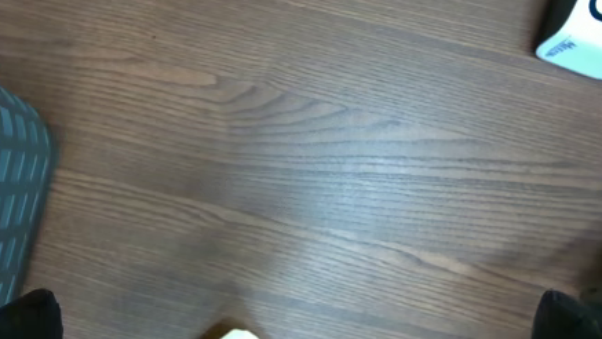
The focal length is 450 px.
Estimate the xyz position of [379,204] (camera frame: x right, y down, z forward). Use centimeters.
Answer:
(7.7, 3.4, 44.4)

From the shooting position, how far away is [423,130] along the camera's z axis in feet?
1.48

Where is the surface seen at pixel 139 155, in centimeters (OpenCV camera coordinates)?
(-15.6, -1.4, 43.0)

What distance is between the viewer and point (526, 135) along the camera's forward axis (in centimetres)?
45.8

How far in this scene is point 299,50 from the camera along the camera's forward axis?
1.462 feet

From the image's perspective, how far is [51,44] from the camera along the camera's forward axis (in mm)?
429

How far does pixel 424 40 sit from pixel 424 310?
0.27 metres

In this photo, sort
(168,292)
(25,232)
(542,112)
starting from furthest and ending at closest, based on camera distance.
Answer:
1. (542,112)
2. (168,292)
3. (25,232)

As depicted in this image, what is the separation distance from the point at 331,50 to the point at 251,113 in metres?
0.10

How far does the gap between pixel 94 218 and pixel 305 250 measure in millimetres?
205

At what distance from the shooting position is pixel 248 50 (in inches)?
17.40

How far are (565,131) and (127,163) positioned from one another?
17.38 inches

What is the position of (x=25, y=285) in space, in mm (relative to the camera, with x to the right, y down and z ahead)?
(-261, 110, 417)

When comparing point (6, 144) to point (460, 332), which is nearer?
point (6, 144)

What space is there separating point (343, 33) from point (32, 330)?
413mm

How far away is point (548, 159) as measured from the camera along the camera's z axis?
0.46 metres

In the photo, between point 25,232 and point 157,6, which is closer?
point 25,232

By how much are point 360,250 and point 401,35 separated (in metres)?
0.22

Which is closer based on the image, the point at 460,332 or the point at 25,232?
the point at 25,232

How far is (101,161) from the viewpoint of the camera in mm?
427

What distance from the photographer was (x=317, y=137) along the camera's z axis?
44.3cm

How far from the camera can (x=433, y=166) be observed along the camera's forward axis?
1.475 ft

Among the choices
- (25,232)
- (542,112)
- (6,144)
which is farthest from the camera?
(542,112)
